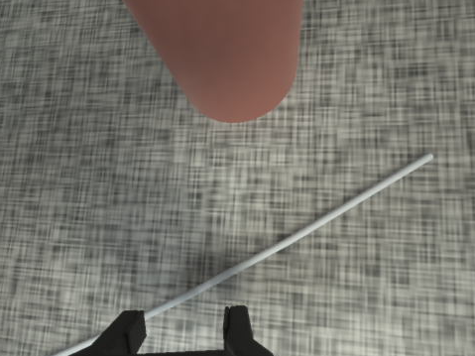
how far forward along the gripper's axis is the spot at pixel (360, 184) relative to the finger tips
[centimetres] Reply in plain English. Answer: Roughly 2.8 cm ahead of the tips.
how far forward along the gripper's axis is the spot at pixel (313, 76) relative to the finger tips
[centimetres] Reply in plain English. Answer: Roughly 5.3 cm ahead of the tips.
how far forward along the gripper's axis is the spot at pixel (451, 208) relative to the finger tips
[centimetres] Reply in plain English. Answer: Roughly 1.6 cm ahead of the tips.
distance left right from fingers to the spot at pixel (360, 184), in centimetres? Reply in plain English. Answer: Roughly 9.7 cm to the right.
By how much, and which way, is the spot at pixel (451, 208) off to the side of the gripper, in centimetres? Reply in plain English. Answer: That's 14.3 cm to the right.
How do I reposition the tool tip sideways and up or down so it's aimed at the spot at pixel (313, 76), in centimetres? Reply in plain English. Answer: Correction is 7.4 cm to the right and 13.1 cm up.
